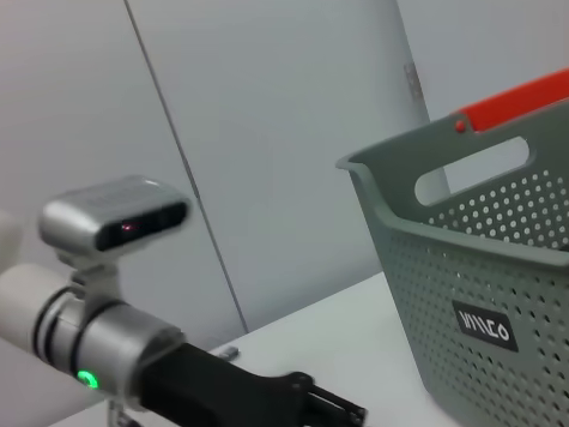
Can you tell if pixel [127, 82] is more than 100 cm away from the camera?
1: Yes
2: No
2

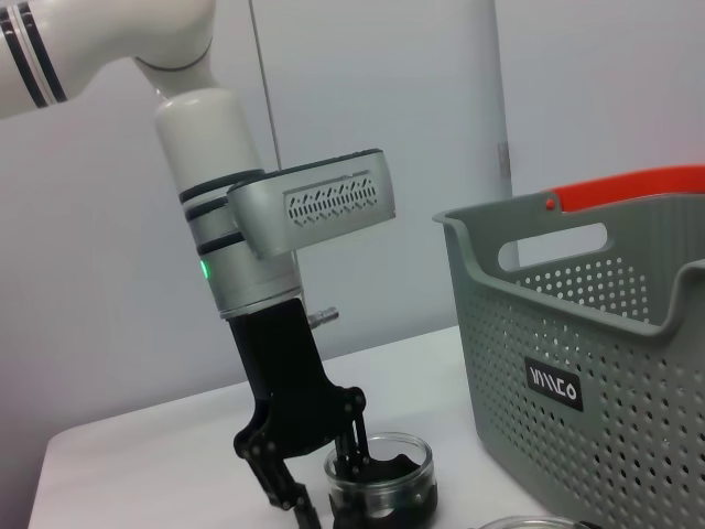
Can you tell if pixel [491, 122] is more than 40 cm away from the camera?
1: No
2: Yes
2

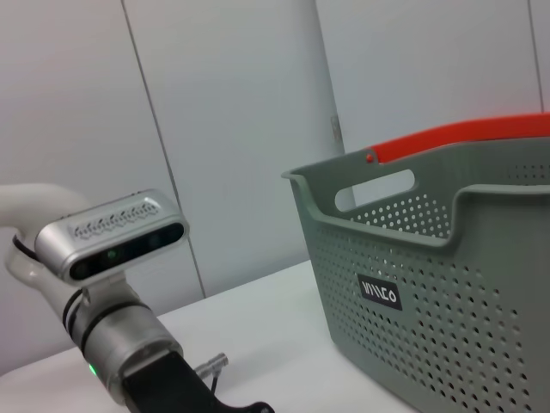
Can you tell if pixel [329, 175] is more than 30 cm away from the camera?
1: No
2: Yes
2

